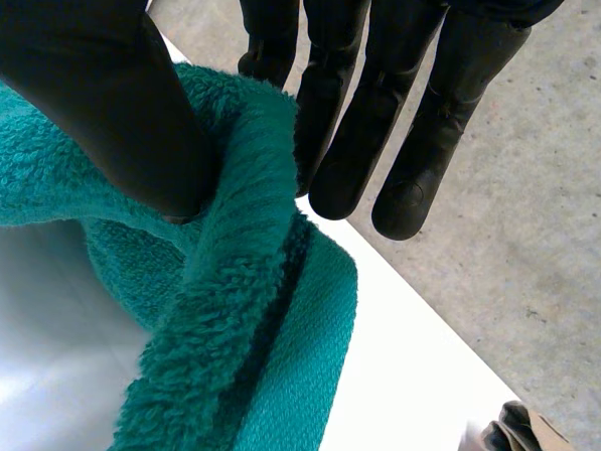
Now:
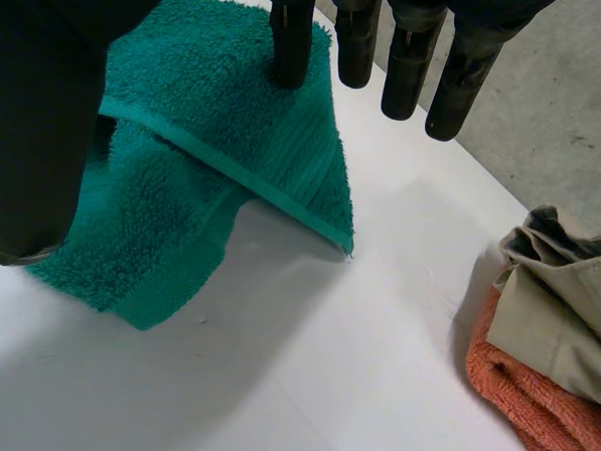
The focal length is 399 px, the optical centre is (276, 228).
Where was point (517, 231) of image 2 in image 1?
[495, 425]
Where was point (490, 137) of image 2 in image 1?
[457, 303]
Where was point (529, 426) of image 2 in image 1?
out of view
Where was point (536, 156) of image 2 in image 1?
[498, 324]
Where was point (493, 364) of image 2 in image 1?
out of view
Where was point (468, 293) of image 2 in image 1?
out of view
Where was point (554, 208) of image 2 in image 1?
[525, 410]
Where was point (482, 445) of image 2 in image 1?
out of view
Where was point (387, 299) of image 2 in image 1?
out of view
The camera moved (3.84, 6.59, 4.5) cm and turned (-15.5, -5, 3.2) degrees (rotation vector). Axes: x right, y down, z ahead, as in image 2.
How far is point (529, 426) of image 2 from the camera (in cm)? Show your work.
Match in image 1: out of view, so can't triangulate
Estimated depth ≈ 22.8 cm
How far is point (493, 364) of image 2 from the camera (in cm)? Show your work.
Match in image 1: out of view, so can't triangulate
Estimated depth ≈ 23.4 cm
